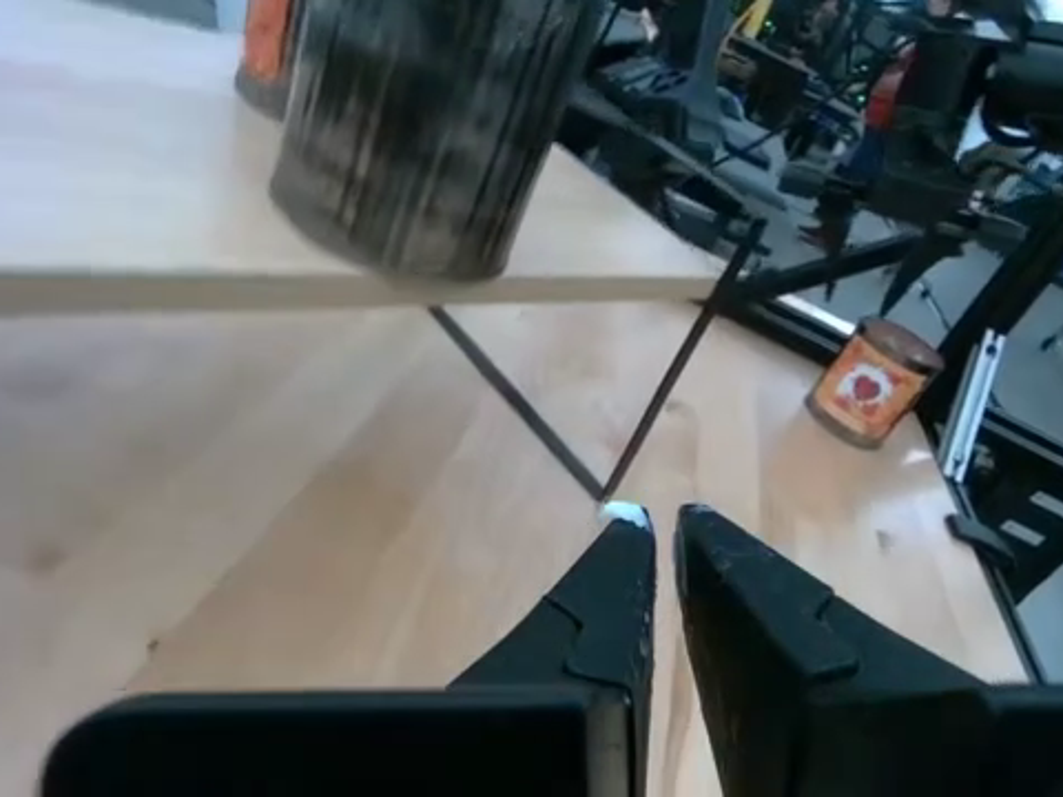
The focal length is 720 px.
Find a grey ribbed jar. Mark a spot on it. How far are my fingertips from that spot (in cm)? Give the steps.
Where the fingertips would meet: pixel (658, 531), depth ≈ 11.0 cm
Grey ribbed jar: pixel (432, 85), depth ≈ 18.2 cm
Ahead = object depth - fingertip depth = 18.2 - 11.0 = 7.2 cm
Right of the fingertips ≈ -5.1 cm
Down from the fingertips ≈ -10.1 cm
Total distance = √(ahead² + right² + down²) = √(7.2² + (-5.1)² + (-10.1)²) = 13.4 cm
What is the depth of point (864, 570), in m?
0.459
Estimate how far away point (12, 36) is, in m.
0.228
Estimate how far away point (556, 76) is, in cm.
19.8
